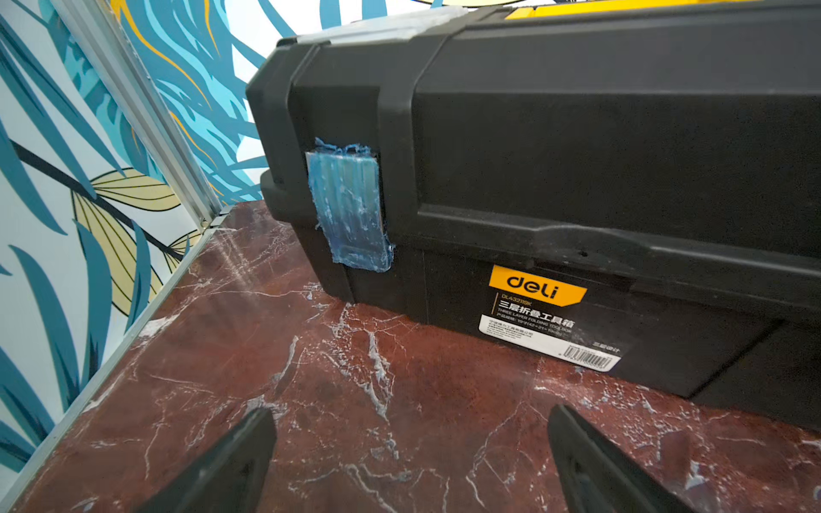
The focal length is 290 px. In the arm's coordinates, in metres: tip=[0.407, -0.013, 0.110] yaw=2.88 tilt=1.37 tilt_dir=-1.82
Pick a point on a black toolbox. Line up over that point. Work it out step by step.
Black toolbox: at (597, 148)
Spot straight below the gripper: (421, 504)
Error right in the image ~ 0.077 m
Error up in the image ~ 0.069 m
Image right, in the arm's axes = (cos(yaw), sin(yaw)) = (cos(2.88), sin(2.88)) = (-0.966, 0.259)
Image up, in the arm's axes = (-sin(yaw), cos(yaw)) = (-0.259, -0.966)
Move = error right * image right + error up * image up = 0.077 * (-0.966, 0.259) + 0.069 * (-0.259, -0.966) = (-0.092, -0.047) m
New position = tip + move = (0.407, -0.013) + (-0.092, -0.047) = (0.315, -0.060) m
Length of the move = sqrt((-0.092)**2 + (-0.047)**2) = 0.103 m
Lined up before the move (within 0.02 m)? 0.103 >= 0.02, so no
